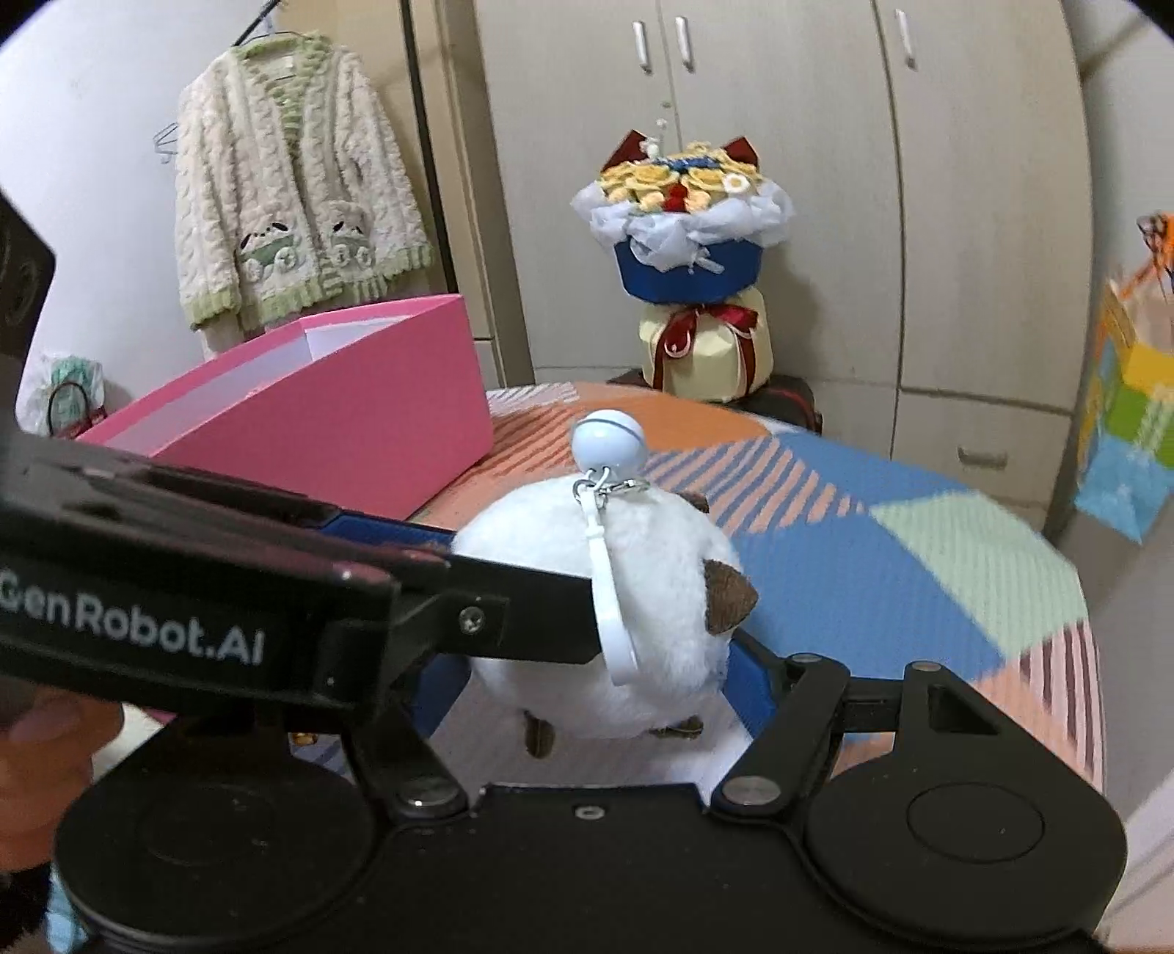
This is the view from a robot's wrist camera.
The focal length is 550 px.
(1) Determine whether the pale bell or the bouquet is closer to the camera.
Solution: pale bell
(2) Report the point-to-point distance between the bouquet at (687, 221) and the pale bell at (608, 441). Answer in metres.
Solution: 0.549
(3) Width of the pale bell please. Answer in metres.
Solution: 0.019
